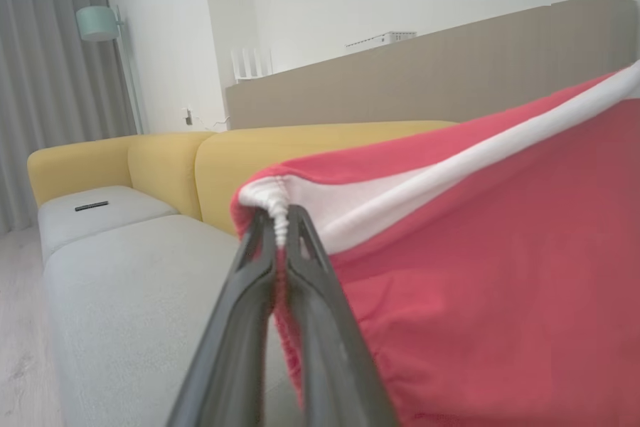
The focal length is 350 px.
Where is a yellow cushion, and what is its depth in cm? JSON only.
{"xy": [238, 151], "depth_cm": 121.0}
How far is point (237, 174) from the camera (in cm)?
120.4
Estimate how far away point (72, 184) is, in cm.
238.0
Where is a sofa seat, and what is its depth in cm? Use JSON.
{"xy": [67, 225], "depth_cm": 150.0}
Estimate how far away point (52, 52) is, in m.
2.939
